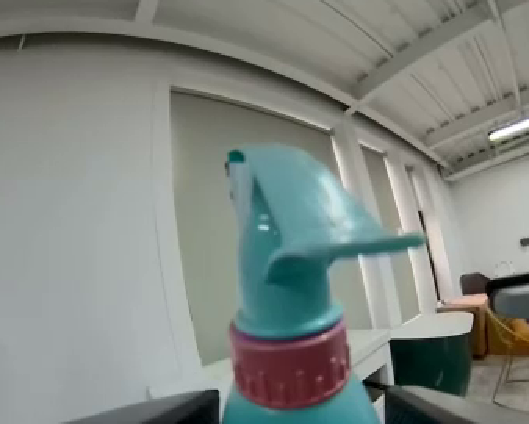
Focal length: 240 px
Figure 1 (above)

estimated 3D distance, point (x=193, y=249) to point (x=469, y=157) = 16.2 feet
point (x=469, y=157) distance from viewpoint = 11.8 feet
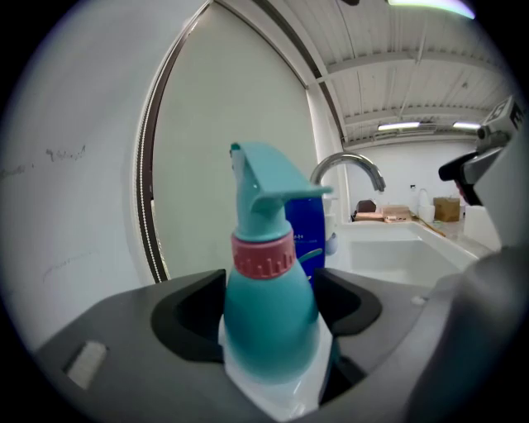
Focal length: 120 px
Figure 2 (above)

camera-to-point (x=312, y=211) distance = 0.5 feet
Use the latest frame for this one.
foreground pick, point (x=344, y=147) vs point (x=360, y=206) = Point (x=360, y=206)
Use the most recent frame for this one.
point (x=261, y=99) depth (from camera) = 1.6 feet
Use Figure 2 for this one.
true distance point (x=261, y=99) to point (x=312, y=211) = 2.2 feet
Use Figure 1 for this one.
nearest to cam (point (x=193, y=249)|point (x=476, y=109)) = Point (x=193, y=249)
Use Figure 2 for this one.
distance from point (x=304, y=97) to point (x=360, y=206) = 7.6 feet
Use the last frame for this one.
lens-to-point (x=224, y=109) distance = 1.0 feet
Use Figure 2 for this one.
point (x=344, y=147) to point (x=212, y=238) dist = 15.9 feet
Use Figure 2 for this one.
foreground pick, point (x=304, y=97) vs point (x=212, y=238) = Point (x=212, y=238)
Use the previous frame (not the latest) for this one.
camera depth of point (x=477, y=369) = 4.0 feet
